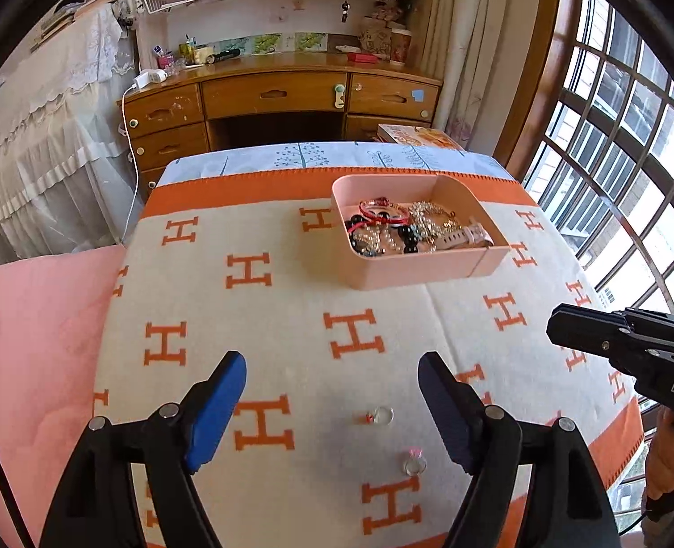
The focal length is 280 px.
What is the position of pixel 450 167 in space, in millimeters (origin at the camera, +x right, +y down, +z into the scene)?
(206, -193, 441)

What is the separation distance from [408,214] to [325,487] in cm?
28.8

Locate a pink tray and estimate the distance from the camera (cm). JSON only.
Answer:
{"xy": [420, 269], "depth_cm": 25.4}

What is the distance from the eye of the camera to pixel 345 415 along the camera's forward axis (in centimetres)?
19.2

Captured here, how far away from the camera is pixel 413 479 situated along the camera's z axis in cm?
16.0

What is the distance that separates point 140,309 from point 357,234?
0.246m

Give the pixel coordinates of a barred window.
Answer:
(617, 137)

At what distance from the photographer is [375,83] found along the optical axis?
0.770 m

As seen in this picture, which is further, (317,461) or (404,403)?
(404,403)

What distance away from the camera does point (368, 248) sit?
0.284m

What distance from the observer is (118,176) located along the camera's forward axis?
80.7 cm

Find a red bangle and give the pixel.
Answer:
[384, 210]

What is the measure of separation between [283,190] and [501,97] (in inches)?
34.31

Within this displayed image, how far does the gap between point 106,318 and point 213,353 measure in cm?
14.4

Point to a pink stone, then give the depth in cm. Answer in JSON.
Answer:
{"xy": [415, 463], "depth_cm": 16.8}

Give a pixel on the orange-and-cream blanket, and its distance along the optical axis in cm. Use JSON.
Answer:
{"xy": [264, 320], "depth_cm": 23.6}

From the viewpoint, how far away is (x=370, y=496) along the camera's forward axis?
152 mm

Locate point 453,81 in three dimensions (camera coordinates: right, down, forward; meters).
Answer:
(0.425, -0.698, 0.748)

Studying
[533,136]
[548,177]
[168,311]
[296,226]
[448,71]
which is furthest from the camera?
[548,177]

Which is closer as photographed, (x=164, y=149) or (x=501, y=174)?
(x=501, y=174)

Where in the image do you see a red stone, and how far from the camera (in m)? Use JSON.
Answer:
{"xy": [382, 415], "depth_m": 0.193}

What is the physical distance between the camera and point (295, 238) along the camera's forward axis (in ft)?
0.985

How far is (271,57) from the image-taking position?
0.854 m
